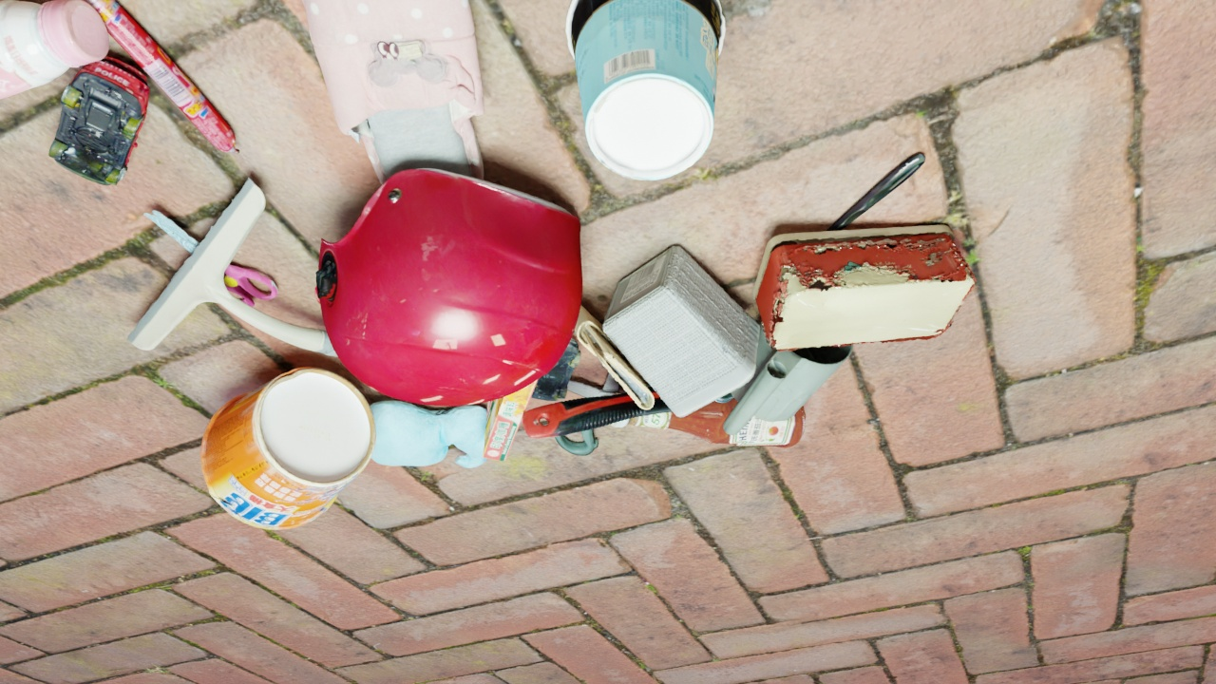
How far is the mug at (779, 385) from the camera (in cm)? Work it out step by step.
Edges: (725, 431), (850, 347)
True size across the view ~ 14.2 cm
Size in pixels = sqrt((850 - 725)**2 + (431 - 347)**2) = 151 px
Focal length ~ 870 px
Distance from the camera = focal length * true size / size in pixels = 870 * 14.2 / 151 = 81.8 cm
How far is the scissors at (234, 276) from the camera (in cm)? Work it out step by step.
Edges: (144, 215), (277, 294)
True size across the view ~ 13.7 cm
Size in pixels = sqrt((277 - 144)**2 + (294 - 215)**2) = 155 px
Distance from the camera = focal length * true size / size in pixels = 870 * 13.7 / 155 = 76.9 cm
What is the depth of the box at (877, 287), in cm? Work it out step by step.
Edges: (754, 297), (973, 279)
True size across the view ~ 18.8 cm
Size in pixels = sqrt((973 - 754)**2 + (297 - 279)**2) = 220 px
Distance from the camera = focal length * true size / size in pixels = 870 * 18.8 / 220 = 74.3 cm
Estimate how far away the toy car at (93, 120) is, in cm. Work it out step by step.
Edges: (120, 59), (80, 175)
True size across the view ~ 9.1 cm
Size in pixels = sqrt((120 - 80)**2 + (175 - 59)**2) = 123 px
Distance from the camera = focal length * true size / size in pixels = 870 * 9.1 / 123 = 64.4 cm
